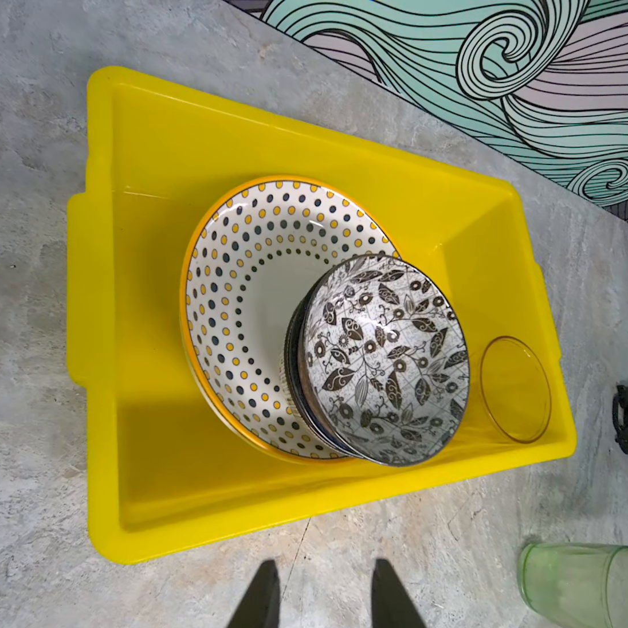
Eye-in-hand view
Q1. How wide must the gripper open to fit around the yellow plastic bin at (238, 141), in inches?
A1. 9.4

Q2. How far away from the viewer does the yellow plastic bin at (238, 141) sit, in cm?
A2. 26.3

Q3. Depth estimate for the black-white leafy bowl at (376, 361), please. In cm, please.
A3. 27.5

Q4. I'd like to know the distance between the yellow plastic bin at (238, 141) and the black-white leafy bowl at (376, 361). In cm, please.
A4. 17.0

